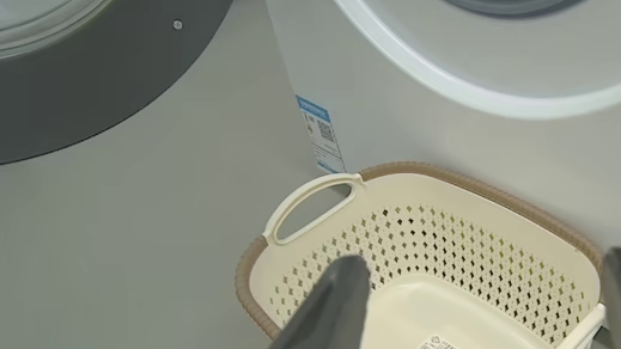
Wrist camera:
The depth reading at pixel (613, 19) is 355 millimeters.
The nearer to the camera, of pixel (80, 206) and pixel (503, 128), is pixel (503, 128).
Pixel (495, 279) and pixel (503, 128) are 167 millimeters apart.
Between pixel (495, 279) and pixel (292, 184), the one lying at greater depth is pixel (292, 184).
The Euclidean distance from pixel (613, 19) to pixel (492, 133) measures 155 millimeters.
